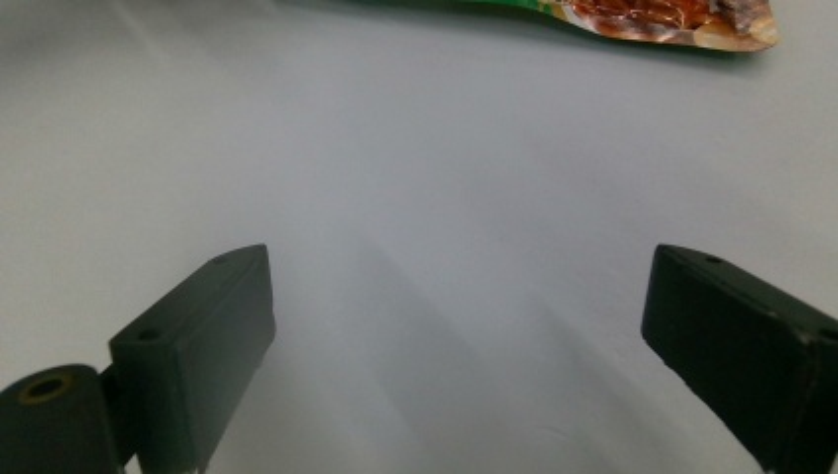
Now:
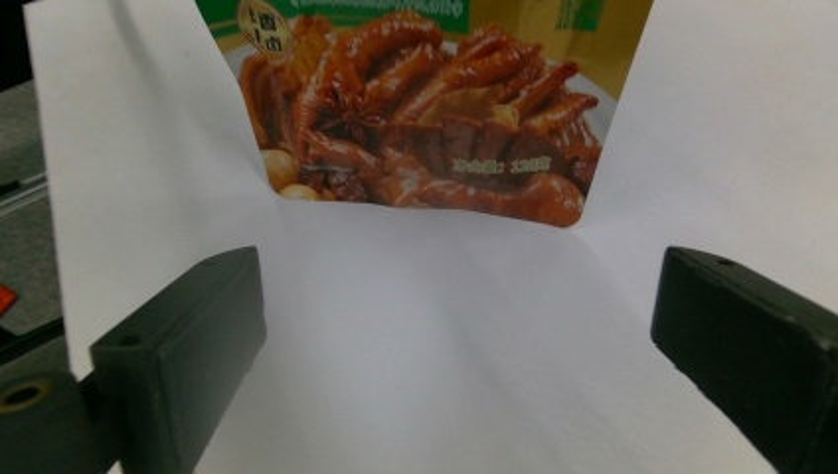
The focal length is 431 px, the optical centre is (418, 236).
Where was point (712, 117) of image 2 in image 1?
out of view
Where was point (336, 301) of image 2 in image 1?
[279, 175]
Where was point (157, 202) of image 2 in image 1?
[46, 99]
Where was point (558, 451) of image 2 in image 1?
[572, 301]
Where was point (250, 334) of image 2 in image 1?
on the gripper
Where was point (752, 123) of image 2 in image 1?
out of view
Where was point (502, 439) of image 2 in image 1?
[501, 296]
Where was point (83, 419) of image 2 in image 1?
on the gripper
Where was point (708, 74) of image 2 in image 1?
out of view
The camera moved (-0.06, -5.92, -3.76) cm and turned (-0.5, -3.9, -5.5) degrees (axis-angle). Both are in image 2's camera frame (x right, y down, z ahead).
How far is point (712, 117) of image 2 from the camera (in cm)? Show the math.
Same point in image 1: out of view, so can't triangulate
Depth by eye ≈ 23.8 cm
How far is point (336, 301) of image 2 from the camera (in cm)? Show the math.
Same point in image 1: (279, 175)
Lens distortion: small
Without the rotation = (279, 175) rotated by (0.5, 3.9, 5.5) degrees = (317, 161)
Shift in y = 161 - 301 = -140 px
Pixels from centre = 161 - 236 = -75 px
Depth = (focal length · move down - pixels from centre · move ahead) / shift = (431 · (-5.92) - (-75) · (-3.76)) / (-140) = (-2551.52 - 282) / (-140) = -2833.52 / (-140) = 20.2 cm
